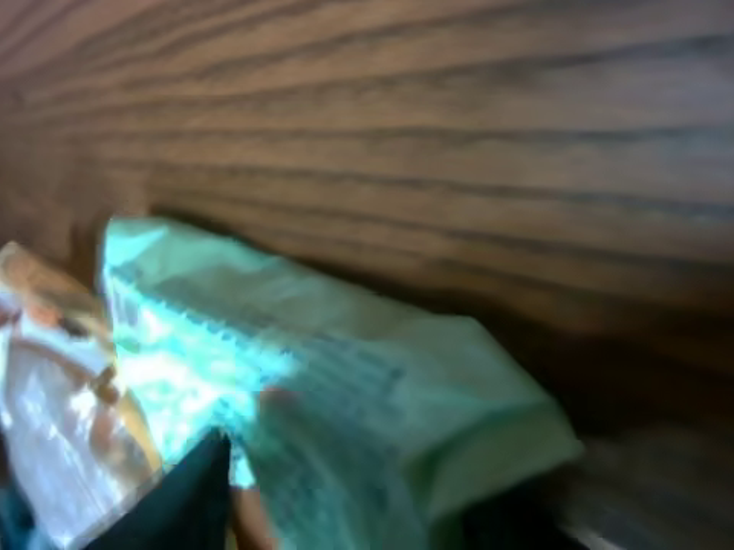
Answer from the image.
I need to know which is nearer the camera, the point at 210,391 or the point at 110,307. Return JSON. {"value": "point at 210,391"}
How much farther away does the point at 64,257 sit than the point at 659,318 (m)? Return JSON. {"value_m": 0.142}
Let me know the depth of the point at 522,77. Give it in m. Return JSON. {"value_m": 0.064}
